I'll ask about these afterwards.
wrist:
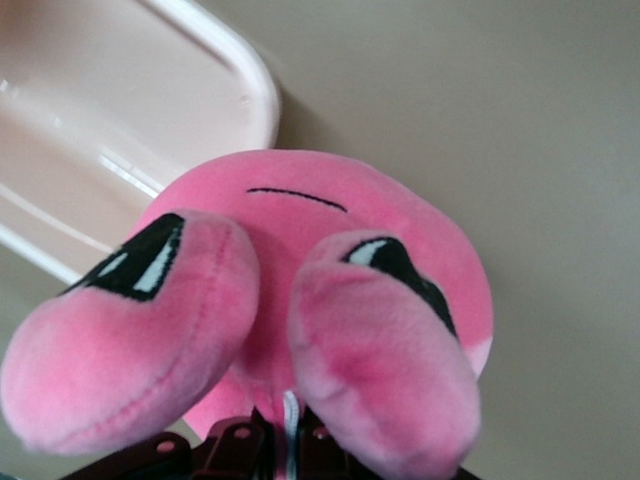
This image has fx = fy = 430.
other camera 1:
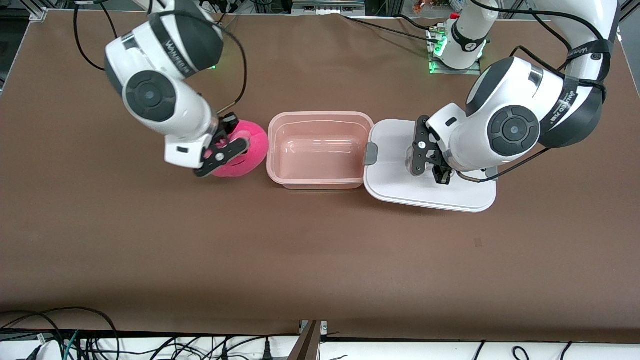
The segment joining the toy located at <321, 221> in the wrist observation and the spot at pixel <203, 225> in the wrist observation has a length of 4 cm.
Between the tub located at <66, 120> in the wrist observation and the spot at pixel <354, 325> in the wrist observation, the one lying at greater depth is the tub located at <66, 120> in the wrist observation.
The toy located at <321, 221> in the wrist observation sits 15 cm from the camera.
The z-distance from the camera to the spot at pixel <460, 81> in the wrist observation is 39 cm.
